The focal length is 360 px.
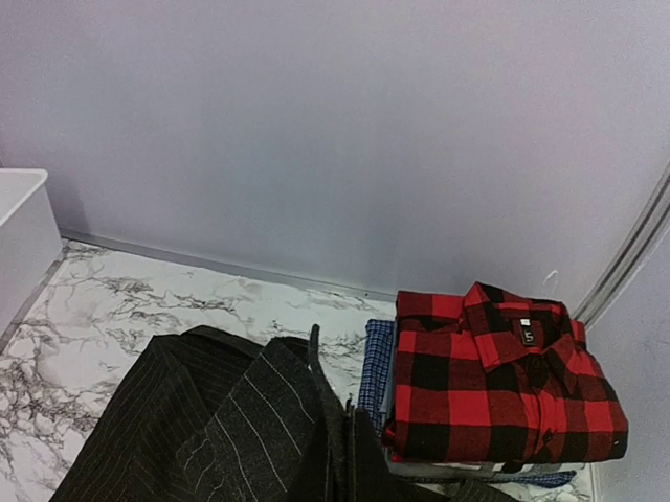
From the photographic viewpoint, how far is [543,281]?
49.5 cm

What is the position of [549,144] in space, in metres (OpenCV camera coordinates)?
(0.263, -0.122, 0.358)

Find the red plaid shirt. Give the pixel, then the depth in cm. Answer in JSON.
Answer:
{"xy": [503, 377], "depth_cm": 31.4}

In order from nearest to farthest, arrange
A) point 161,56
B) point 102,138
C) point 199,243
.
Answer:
point 161,56 < point 102,138 < point 199,243

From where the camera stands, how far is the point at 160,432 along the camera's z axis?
35.0 centimetres

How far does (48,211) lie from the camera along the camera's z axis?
1.588 feet

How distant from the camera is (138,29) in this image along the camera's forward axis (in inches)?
13.79

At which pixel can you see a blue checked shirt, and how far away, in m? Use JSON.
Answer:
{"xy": [375, 366], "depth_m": 0.426}

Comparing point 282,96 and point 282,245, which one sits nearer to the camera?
point 282,96

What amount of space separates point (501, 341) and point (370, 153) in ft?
0.85

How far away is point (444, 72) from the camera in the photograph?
0.34 meters

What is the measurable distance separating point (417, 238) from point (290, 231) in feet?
0.59

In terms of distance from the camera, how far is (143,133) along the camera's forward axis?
451mm

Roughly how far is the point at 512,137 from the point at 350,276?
1.032 ft

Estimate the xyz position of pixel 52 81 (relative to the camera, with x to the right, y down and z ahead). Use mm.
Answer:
(-428, -262, 409)

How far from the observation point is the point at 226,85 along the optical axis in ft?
1.28

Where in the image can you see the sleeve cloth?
[251, 418]

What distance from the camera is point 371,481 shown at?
2.37 inches

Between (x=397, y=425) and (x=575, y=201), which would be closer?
(x=397, y=425)

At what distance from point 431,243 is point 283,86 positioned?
0.28 metres
